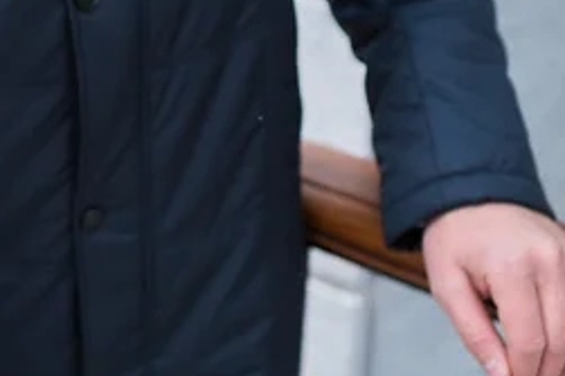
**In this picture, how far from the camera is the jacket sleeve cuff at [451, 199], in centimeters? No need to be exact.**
The depth is 186 cm.

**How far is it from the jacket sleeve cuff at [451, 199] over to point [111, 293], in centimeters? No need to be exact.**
Straight line: 30 cm.

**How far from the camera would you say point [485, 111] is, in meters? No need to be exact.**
It's about 1.89 m away.

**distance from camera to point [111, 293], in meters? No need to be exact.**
Approximately 1.90 m.

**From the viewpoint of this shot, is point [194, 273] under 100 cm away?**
Nope

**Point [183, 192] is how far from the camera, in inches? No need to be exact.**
Roughly 75 in from the viewpoint.

